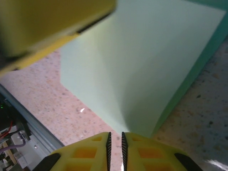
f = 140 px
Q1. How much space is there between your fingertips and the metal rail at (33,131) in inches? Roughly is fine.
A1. 12

